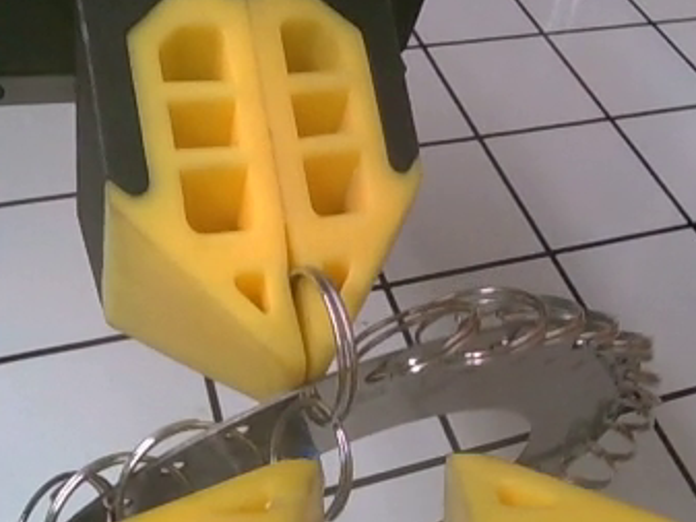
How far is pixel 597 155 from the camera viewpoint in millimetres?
518

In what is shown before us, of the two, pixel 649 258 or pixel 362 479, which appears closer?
pixel 362 479

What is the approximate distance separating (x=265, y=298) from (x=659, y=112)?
19.90 inches

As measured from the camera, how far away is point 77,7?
123 millimetres

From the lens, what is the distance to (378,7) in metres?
0.14

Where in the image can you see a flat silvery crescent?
(533,388)

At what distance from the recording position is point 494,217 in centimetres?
47.3

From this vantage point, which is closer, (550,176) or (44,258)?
(44,258)

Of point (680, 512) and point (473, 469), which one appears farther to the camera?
point (680, 512)

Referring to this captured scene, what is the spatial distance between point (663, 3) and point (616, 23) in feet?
0.21

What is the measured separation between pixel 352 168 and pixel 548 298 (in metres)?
0.33

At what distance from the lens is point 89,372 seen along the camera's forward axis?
38.1 centimetres

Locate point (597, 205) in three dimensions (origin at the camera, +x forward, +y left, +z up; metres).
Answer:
(0.490, -0.152, 0.034)

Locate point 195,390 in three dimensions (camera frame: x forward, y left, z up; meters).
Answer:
(0.380, 0.070, -0.059)

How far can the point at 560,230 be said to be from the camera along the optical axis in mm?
472

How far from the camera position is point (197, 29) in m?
0.13

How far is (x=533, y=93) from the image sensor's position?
1.817ft

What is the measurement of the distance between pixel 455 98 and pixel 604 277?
0.16 metres
